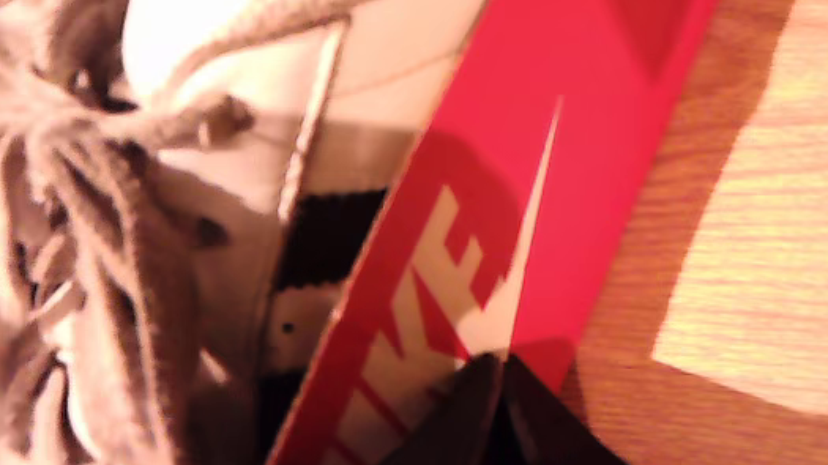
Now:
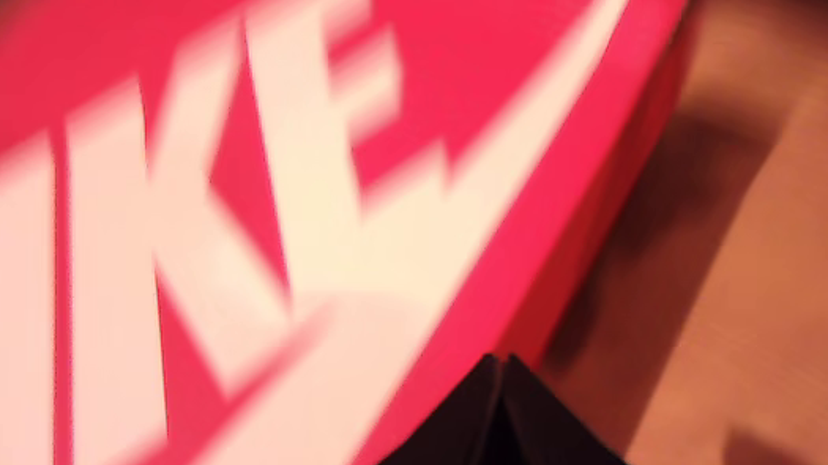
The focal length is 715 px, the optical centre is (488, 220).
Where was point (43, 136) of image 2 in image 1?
out of view
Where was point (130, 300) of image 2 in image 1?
out of view
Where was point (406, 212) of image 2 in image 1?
out of view
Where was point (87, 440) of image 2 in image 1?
out of view
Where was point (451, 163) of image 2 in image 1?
out of view
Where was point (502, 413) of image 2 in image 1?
on the gripper
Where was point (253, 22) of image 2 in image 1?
out of view
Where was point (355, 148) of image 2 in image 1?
out of view
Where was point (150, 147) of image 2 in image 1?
out of view
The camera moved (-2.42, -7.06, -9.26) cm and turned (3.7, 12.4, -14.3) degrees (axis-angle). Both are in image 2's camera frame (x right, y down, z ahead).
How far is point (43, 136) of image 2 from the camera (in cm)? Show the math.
Same point in image 1: out of view, so can't triangulate
Depth ≈ 22.8 cm
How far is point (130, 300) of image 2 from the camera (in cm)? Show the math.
Same point in image 1: out of view, so can't triangulate
Depth ≈ 19.7 cm
